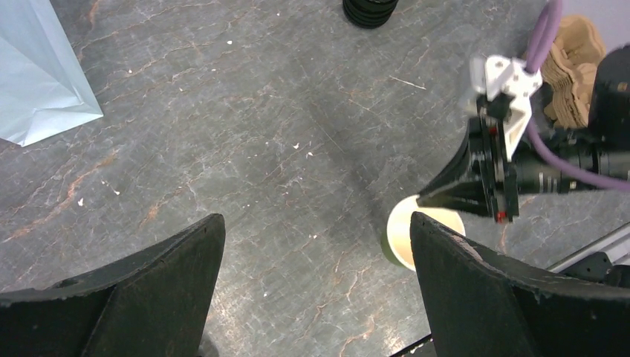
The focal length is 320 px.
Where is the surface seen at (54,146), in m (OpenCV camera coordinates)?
(-0.377, -0.047, 0.452)

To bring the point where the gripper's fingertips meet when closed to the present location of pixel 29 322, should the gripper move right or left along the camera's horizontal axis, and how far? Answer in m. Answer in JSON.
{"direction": "left", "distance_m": 0.043}

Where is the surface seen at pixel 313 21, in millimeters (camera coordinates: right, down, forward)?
(-12, -274, 554)

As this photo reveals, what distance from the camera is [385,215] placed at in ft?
1.696

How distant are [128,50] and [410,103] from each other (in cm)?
46.4

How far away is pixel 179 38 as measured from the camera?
50.9 centimetres

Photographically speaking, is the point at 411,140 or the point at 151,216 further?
the point at 411,140

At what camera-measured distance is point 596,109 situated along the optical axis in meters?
0.228

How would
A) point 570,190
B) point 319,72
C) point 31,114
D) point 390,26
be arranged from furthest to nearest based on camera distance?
point 390,26 → point 319,72 → point 31,114 → point 570,190

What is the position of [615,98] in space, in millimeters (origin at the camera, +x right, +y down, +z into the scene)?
(193, -53, 208)

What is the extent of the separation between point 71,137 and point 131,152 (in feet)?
0.274

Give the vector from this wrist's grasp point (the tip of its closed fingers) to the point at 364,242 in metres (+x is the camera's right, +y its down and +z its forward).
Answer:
(0.071, 0.080, 0.354)

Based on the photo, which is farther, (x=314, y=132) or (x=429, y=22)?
(x=429, y=22)

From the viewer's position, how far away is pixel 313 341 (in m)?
0.466

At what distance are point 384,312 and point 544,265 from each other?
0.299 metres

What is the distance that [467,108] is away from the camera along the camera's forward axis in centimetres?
25.1

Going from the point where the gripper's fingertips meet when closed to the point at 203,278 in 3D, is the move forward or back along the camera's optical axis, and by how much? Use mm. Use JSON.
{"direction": "back", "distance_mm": 29}

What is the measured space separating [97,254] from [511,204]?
0.509 metres

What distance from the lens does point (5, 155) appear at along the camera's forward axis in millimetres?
439

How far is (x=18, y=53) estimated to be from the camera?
1.014ft

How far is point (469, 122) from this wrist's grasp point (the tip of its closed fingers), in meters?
0.216

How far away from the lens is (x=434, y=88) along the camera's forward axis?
57.2 cm

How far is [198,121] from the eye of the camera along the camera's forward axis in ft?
1.615

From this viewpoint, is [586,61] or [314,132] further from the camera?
[586,61]

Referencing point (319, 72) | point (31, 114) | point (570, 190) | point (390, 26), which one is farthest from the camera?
point (390, 26)

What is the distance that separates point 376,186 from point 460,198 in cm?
19.3

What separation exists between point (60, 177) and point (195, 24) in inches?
12.05
